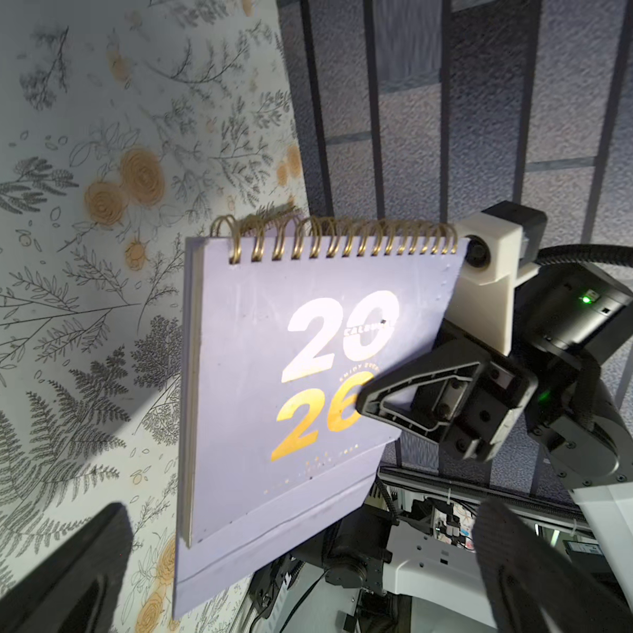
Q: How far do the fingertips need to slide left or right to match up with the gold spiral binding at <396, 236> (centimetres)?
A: Right by 4.5 cm.
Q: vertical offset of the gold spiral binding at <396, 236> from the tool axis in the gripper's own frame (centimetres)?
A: Up by 4.5 cm.
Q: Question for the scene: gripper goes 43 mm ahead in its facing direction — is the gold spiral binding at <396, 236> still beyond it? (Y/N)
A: Y.
